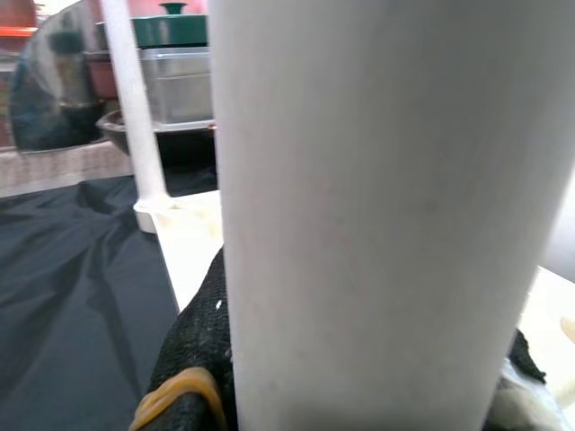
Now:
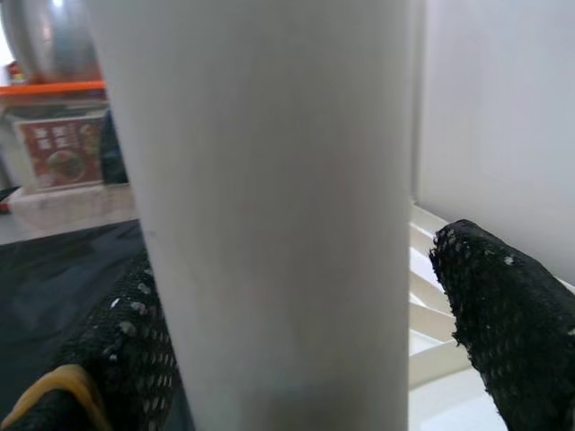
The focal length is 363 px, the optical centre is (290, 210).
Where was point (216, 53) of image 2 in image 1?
out of view
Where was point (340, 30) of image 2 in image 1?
out of view
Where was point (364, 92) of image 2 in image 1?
out of view
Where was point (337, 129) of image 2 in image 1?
out of view
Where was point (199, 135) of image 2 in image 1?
out of view
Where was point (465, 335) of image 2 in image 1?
on the gripper
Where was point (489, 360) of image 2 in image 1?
on the gripper
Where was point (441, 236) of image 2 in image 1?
on the gripper
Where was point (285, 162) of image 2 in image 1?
out of view
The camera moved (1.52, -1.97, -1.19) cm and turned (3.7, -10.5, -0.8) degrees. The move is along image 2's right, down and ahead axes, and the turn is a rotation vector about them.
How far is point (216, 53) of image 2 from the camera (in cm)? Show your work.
Same point in image 1: out of view, so can't triangulate
Depth by eye ≈ 5.0 cm
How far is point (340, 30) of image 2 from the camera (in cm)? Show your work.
Same point in image 1: out of view, so can't triangulate
Depth by eye ≈ 4.7 cm
